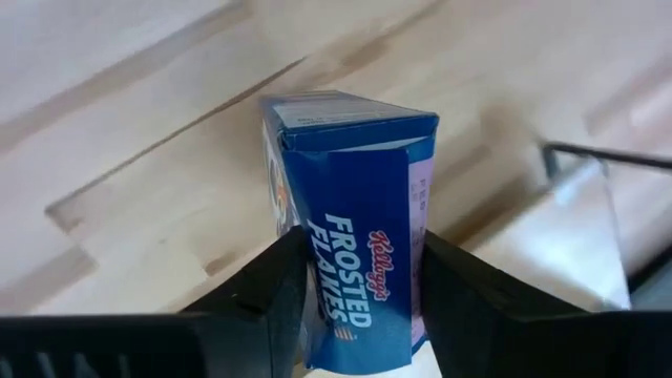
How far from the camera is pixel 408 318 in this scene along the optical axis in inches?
3.69

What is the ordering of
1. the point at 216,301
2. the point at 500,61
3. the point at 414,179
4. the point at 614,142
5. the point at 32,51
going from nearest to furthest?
the point at 216,301, the point at 414,179, the point at 32,51, the point at 500,61, the point at 614,142

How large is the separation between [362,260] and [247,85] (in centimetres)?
14.7

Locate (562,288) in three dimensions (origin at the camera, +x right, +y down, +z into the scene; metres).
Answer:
(0.182, 0.080, 0.269)

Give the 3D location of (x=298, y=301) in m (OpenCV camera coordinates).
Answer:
(-0.009, 0.029, 0.086)

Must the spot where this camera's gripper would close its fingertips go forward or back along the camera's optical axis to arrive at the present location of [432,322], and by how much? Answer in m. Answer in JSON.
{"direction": "back", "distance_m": 0.021}

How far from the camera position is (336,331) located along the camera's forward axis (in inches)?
3.65

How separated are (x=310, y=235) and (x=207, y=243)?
0.488 ft

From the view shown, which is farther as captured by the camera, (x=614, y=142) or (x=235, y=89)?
(x=614, y=142)

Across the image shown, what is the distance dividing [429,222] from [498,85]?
11.4 cm

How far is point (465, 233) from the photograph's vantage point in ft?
0.92

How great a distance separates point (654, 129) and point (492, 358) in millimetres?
392

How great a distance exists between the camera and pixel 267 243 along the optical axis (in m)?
0.23

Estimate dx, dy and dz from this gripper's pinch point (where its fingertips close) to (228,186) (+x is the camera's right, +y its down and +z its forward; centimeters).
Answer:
(-7.5, -1.9, 9.9)

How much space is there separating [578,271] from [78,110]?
0.36m

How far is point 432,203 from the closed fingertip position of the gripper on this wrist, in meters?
0.17

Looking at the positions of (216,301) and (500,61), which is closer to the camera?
(216,301)

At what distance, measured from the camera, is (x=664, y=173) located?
1.140ft

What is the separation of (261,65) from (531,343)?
0.613ft

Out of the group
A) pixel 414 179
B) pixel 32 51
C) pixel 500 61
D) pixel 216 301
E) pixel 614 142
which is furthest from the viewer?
pixel 614 142

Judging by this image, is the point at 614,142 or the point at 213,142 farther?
the point at 614,142

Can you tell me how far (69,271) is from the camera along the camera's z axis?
0.19 metres

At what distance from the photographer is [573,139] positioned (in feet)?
0.96

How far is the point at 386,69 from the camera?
0.22m

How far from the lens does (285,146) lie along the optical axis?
0.259 feet

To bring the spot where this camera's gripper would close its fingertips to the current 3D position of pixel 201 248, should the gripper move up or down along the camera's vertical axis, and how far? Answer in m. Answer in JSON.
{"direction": "down", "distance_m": 0.020}

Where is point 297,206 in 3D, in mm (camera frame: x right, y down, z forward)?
(-9, 5, 85)
